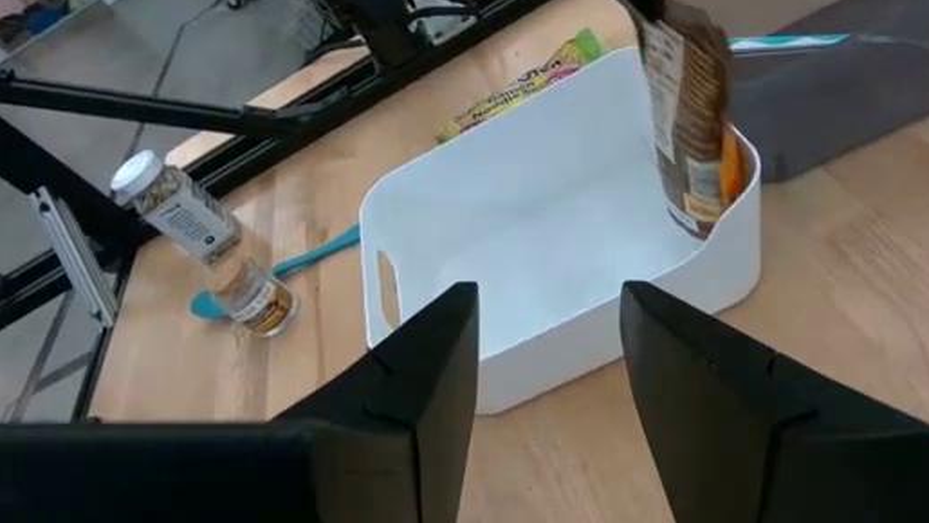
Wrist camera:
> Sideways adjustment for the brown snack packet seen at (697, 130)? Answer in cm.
Just about 7.3cm right.
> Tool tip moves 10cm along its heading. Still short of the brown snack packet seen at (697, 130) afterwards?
yes
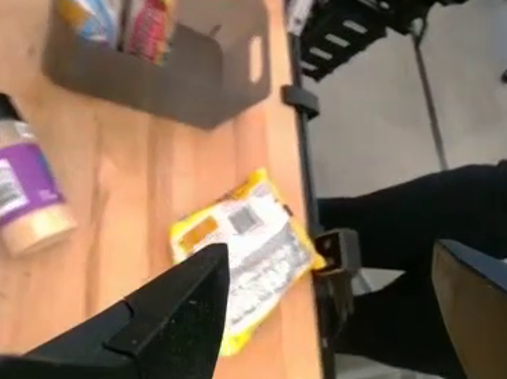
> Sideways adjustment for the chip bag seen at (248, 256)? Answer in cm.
Just about 4.4cm left.
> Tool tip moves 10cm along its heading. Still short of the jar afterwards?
yes
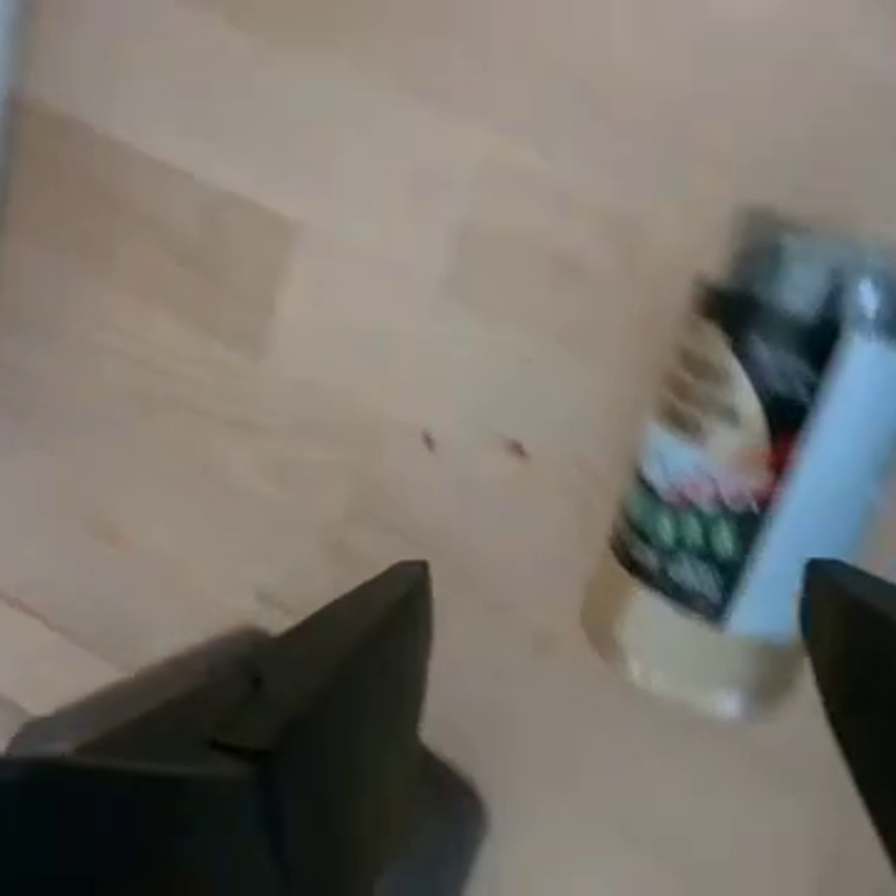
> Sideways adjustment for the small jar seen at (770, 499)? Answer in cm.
Just about 4.0cm right.
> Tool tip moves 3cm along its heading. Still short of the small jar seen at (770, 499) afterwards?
yes
